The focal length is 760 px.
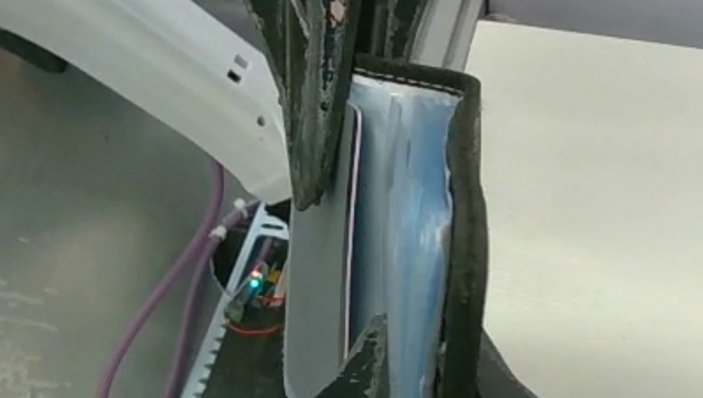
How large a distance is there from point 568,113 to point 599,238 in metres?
0.122

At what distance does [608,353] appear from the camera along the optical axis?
50.3cm

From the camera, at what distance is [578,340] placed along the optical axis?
1.679 ft

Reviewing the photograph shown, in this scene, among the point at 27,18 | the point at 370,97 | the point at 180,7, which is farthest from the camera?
the point at 180,7

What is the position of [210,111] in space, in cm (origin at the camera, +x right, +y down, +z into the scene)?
(-7.3, -4.5, 41.6)

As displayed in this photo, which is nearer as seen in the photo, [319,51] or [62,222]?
[319,51]

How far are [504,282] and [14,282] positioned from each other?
0.368m

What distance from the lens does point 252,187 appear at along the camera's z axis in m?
0.451

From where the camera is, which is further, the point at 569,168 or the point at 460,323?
the point at 569,168

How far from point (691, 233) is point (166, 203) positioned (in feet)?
1.334

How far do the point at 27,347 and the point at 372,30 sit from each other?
1.630ft

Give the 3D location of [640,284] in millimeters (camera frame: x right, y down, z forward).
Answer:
(208, 61, 527)

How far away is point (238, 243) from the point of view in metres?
0.589

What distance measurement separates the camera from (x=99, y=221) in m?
0.622

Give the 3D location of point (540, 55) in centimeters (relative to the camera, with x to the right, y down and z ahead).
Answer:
(16.6, -12.5, 66.0)

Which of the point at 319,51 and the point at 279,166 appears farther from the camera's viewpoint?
the point at 279,166

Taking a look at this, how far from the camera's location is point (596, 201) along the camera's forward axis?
571mm

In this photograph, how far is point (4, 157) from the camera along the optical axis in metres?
0.672

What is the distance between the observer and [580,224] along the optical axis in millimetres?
562

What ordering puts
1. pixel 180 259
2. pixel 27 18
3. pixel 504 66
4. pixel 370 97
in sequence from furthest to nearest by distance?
pixel 504 66, pixel 180 259, pixel 27 18, pixel 370 97

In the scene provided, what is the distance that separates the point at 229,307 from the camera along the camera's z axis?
21.99 inches

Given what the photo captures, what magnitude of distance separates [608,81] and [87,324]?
1.497ft

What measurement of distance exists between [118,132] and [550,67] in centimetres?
37.1
